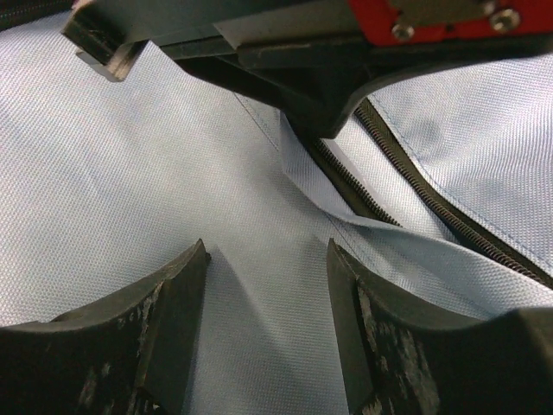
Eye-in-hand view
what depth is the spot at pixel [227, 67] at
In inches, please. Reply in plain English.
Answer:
The z-distance from the camera to the spot at pixel [227, 67] is 4.6 inches.
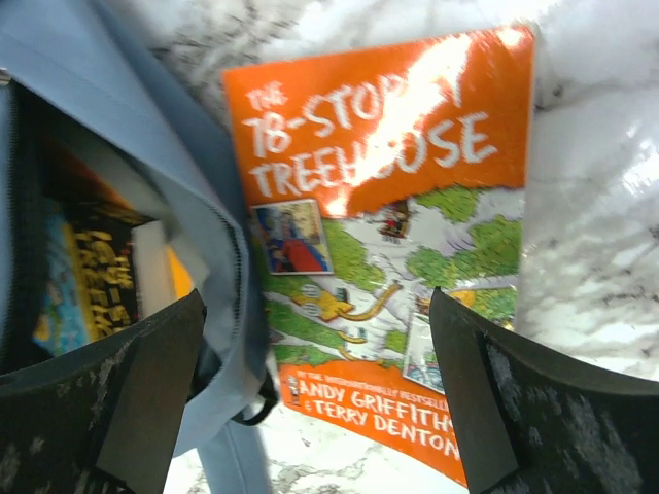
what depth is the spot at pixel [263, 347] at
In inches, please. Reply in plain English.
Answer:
The z-distance from the camera to the spot at pixel [263, 347] is 9.2 inches.
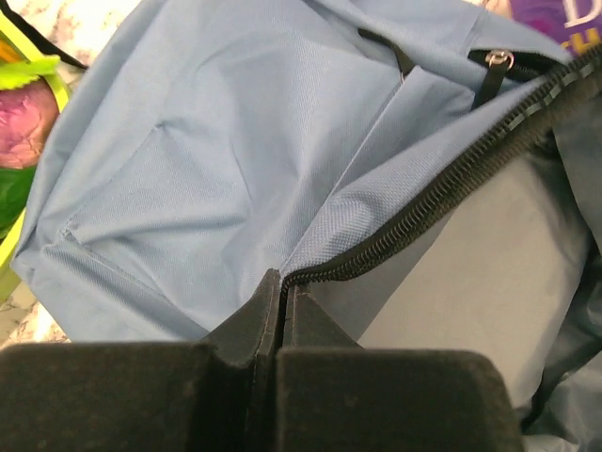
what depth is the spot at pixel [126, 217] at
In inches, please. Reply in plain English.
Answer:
The z-distance from the camera to the spot at pixel [126, 217] is 9.5 inches.
